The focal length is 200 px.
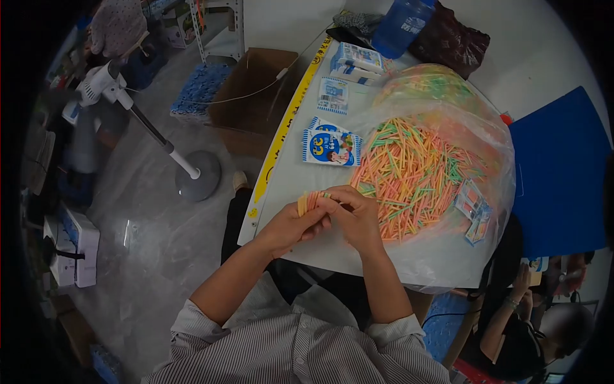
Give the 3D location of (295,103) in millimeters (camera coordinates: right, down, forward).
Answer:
(-53, -197, 365)

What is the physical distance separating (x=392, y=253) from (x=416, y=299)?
1.861 ft

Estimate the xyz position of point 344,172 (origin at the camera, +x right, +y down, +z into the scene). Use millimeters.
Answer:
(42, -50, 351)

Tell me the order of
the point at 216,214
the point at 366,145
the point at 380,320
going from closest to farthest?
the point at 380,320 → the point at 366,145 → the point at 216,214

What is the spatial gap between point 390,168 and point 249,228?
0.942 ft

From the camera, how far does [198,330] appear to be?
19.2cm

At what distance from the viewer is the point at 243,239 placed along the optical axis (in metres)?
0.294

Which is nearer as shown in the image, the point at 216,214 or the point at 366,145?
the point at 366,145

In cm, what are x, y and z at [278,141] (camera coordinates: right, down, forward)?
(-7.8, -10.7, 34.2)

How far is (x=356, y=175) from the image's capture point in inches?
14.00

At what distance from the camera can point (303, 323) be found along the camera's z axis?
0.976ft

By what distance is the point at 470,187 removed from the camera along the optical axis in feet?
1.410

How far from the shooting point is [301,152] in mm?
340

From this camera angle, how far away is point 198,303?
8.90 inches

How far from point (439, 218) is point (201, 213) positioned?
1.002 meters

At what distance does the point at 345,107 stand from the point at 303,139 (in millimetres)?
135

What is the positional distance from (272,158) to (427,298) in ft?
2.758

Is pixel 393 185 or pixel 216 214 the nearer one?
pixel 393 185

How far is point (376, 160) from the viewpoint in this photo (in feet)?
1.210

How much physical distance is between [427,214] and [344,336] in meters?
0.288

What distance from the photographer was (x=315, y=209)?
27.7cm

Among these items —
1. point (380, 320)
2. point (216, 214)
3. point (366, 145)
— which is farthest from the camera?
point (216, 214)
